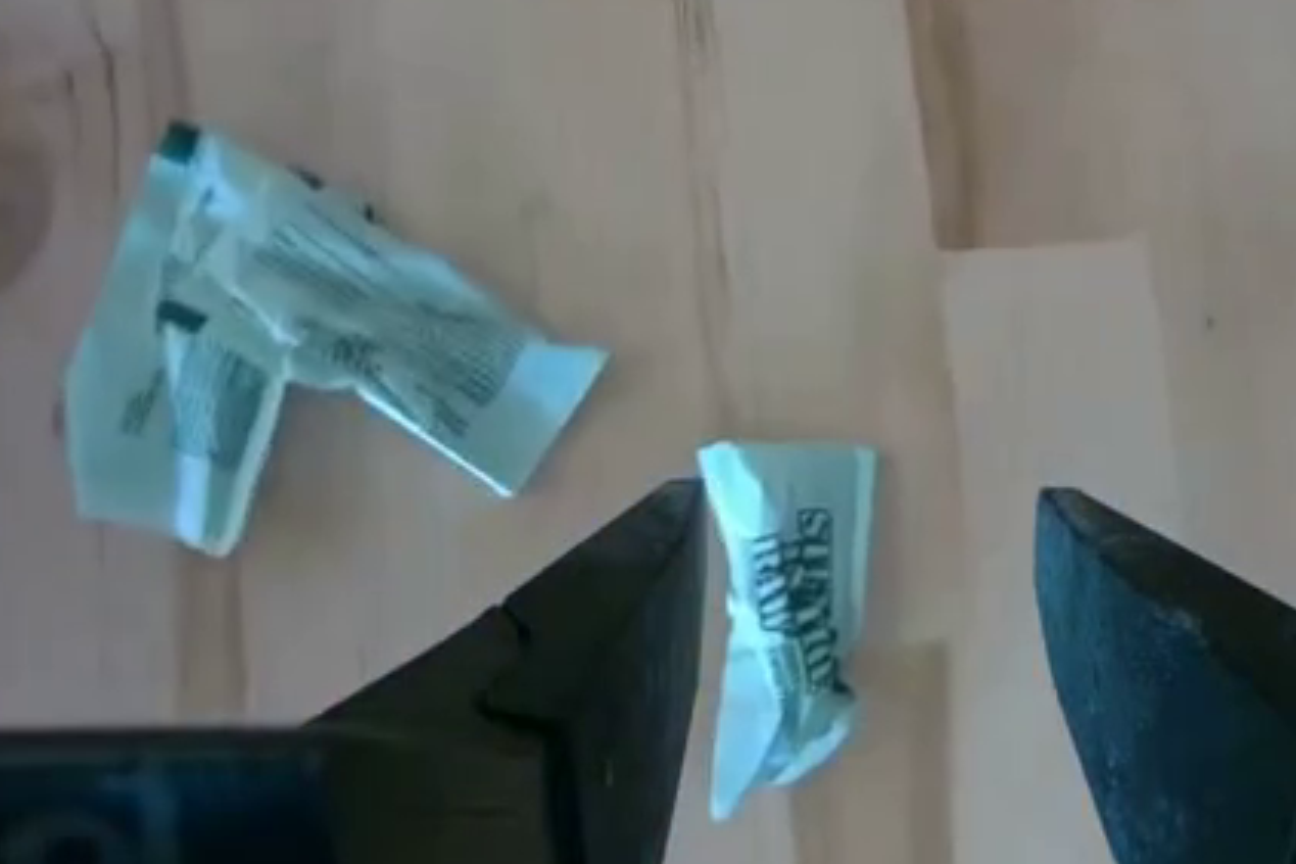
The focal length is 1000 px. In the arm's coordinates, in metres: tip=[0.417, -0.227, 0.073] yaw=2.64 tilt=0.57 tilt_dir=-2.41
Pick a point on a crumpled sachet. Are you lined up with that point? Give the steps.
Crumpled sachet: pixel (785, 617)
Spot straight below the gripper: (782, 546)
Gap right in the picture ~ 0.000 m
Gap up in the picture ~ -0.012 m
Picture right, in the arm's axes = (cos(yaw), sin(yaw)) = (cos(2.64), sin(2.64)) = (-0.877, 0.481)
Picture up, in the arm's axes = (-sin(yaw), cos(yaw)) = (-0.481, -0.877)
Move = gap right * picture right + gap up * picture up = 0.000 * (-0.877, 0.481) + (-0.012) * (-0.481, -0.877) = (0.006, 0.011) m
Goal = tip + move = (0.417, -0.227) + (0.006, 0.011) = (0.423, -0.216) m
Distance to move = sqrt(0.006**2 + 0.011**2) = 0.013 m
Lined up (within 0.02 m)? 0.013 < 0.02, so yes
